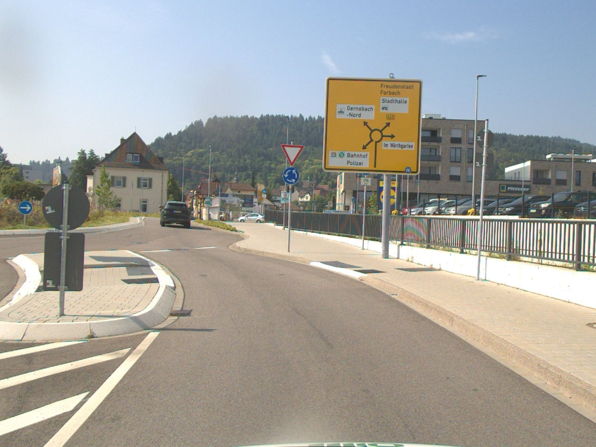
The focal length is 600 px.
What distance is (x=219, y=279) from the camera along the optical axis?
13.5m

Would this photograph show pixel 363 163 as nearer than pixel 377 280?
No

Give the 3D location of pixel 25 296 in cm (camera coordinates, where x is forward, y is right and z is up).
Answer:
(1006, -446, -114)

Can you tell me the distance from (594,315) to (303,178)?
11.9m

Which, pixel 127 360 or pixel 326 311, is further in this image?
pixel 326 311

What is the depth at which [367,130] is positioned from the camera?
1925 centimetres

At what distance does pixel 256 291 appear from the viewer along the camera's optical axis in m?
11.5

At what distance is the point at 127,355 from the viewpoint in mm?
6439

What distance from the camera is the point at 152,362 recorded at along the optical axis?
242 inches

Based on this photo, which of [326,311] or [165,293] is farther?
[165,293]

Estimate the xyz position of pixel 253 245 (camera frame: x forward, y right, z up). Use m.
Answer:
(23.93, -1.77, -0.83)

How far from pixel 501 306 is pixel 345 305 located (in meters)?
2.46

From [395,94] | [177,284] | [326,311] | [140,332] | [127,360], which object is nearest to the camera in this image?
[127,360]

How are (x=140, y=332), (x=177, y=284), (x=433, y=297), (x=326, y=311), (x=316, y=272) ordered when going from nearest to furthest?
(x=140, y=332), (x=326, y=311), (x=433, y=297), (x=177, y=284), (x=316, y=272)

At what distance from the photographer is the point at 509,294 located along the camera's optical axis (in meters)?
10.4

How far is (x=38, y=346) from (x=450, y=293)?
6554mm

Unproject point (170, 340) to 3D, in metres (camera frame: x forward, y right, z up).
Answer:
(7.27, -1.52, -1.33)

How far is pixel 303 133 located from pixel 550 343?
13.7 m

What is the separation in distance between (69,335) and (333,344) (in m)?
3.21

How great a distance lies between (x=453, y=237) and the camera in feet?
49.3

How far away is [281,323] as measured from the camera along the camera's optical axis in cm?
834

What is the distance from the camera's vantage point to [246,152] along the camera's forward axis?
68.5ft

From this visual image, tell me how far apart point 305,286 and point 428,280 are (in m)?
2.57
